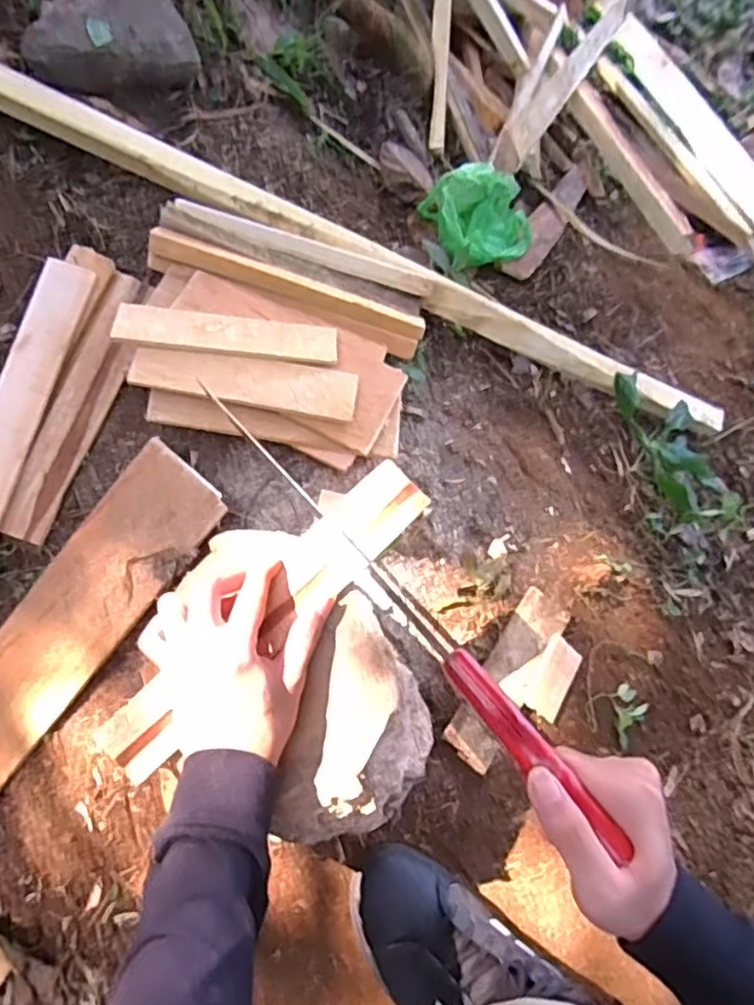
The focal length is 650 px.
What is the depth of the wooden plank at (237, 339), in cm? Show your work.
Opposite edges: (113, 322), (337, 347)
Actual size ≈ 22.2 cm
Size in pixels = √((337 - 113)² + (347 - 322)²) = 225 px
Distance from the camera = focal length × actual size / size in pixels = 650 × 22.2 / 225 = 64.1 cm
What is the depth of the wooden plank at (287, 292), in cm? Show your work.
Opposite edges: (148, 242), (419, 343)
Actual size ≈ 31.1 cm
Size in pixels = √((419 - 148)² + (343 - 242)²) = 289 px
Distance from the camera = focal length × actual size / size in pixels = 650 × 31.1 / 289 = 69.9 cm
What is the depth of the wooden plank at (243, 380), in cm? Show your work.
Opposite edges: (131, 365), (357, 398)
Actual size ≈ 22.0 cm
Size in pixels = √((357 - 131)² + (398 - 365)²) = 228 px
Distance from the camera = focal length × actual size / size in pixels = 650 × 22.0 / 228 = 62.7 cm
